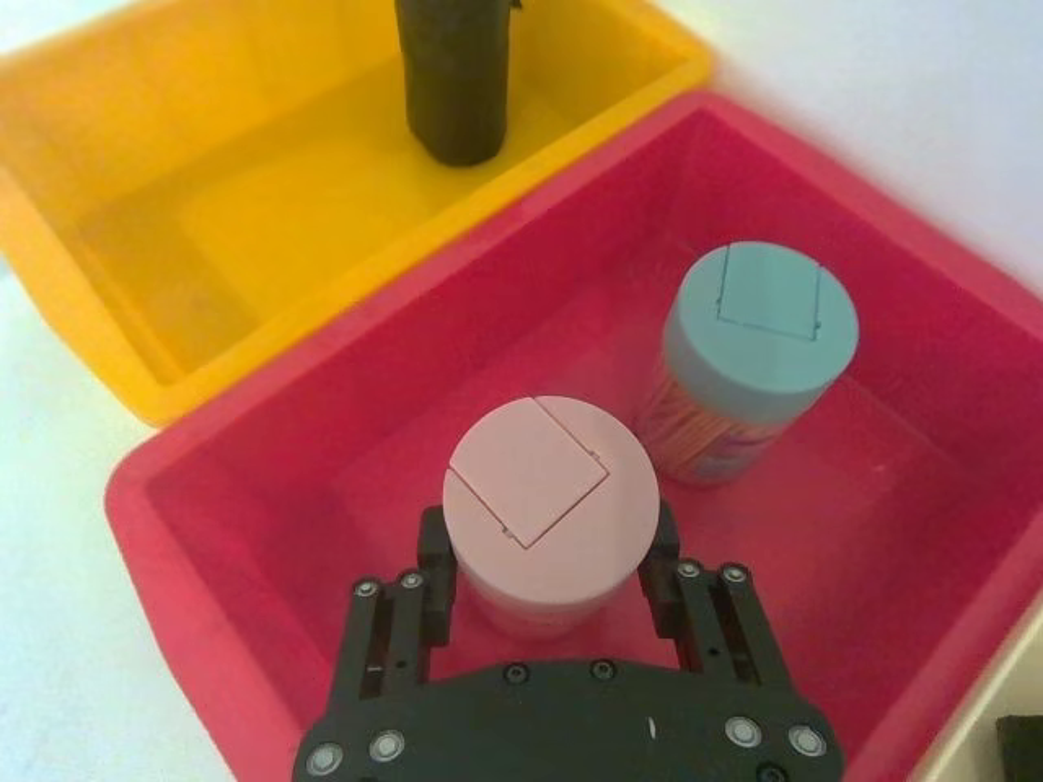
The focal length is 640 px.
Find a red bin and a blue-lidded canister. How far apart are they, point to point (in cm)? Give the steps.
Red bin: pixel (246, 540), depth ≈ 21.5 cm
Blue-lidded canister: pixel (765, 334), depth ≈ 17.0 cm
Offset in the image plane ≈ 17.0 cm
Depth offset = 21.5 - 17.0 = 4.5 cm
Total distance = √(offset in the image plane² + depth offset²) = √(17.0² + 4.5²) = 17.6 cm
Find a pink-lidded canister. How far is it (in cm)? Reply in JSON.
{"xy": [553, 510], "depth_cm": 15.4}
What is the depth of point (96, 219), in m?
0.280
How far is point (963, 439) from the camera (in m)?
0.226
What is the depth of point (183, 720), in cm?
20.0
